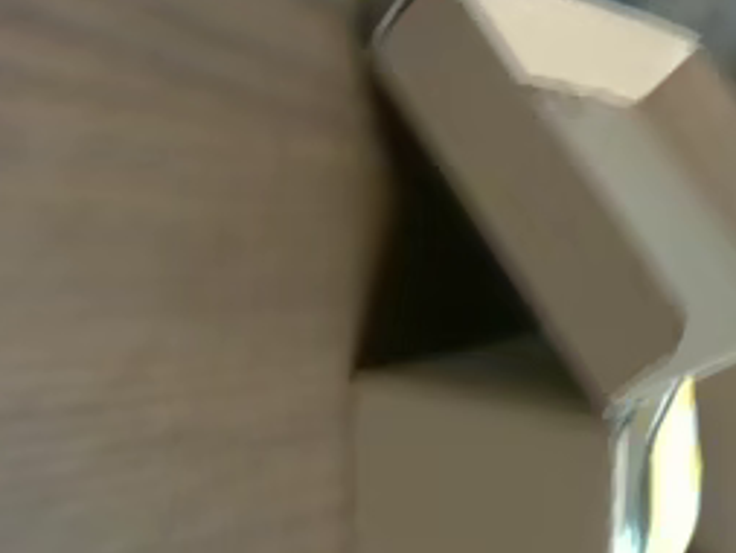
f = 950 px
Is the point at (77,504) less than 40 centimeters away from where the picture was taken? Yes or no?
yes
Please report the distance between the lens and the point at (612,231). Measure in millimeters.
252
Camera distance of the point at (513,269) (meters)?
0.276
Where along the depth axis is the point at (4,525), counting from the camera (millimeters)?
235
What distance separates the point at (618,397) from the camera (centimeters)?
25.6
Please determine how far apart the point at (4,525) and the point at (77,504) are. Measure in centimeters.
1.9
